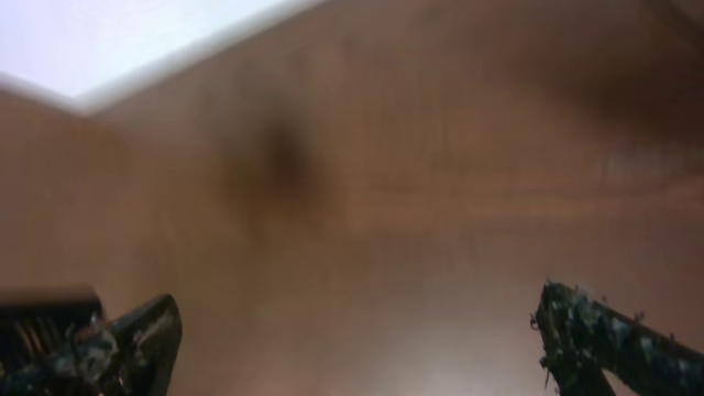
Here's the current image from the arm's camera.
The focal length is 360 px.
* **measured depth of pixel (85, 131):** 829 millimetres.
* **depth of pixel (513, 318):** 304 millimetres.
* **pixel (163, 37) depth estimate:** 621 millimetres.
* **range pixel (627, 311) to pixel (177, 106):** 688 millimetres.
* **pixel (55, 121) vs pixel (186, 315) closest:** Pixel (186, 315).
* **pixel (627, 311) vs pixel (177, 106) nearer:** Pixel (627, 311).
